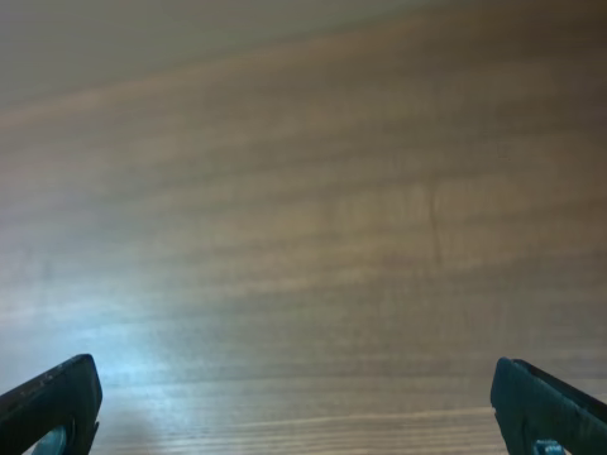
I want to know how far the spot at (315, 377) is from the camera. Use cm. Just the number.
35.7
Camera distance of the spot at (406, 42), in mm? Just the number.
543
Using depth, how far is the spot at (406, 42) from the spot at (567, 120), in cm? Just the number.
22.5
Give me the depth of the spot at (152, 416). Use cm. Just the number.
37.0
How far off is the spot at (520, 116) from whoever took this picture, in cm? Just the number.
44.7
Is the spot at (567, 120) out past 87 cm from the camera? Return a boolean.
false
